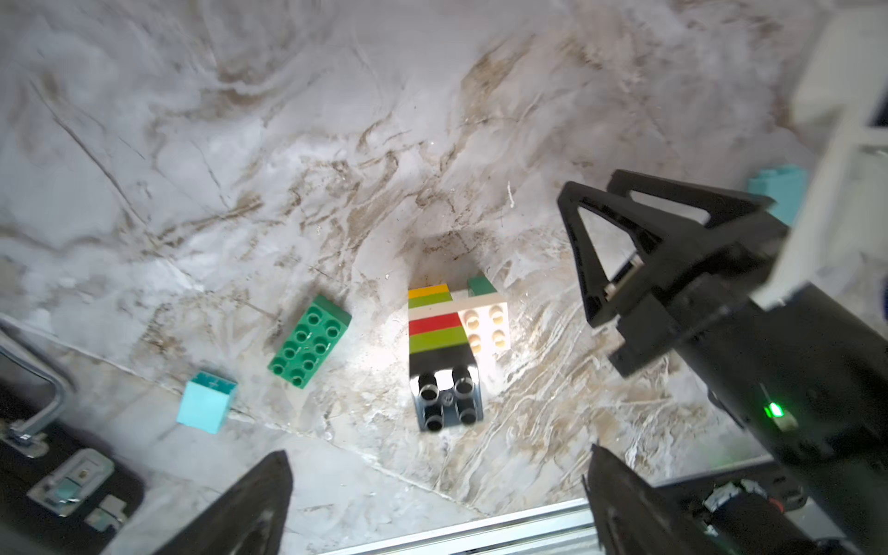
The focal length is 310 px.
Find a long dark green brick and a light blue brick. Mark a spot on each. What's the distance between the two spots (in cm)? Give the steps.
Long dark green brick: pixel (310, 348), depth: about 23.6 cm
Light blue brick: pixel (206, 403), depth: about 24.6 cm
Gap across the image: about 9.6 cm
Depth gap = 24.6 - 23.6 = 1.0 cm
Distance = sqrt(gap across the image^2 + depth gap^2) = sqrt(9.6^2 + 1.0^2) = 9.7 cm
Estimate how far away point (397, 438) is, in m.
0.290
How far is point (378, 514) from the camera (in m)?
0.315
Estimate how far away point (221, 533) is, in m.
0.065
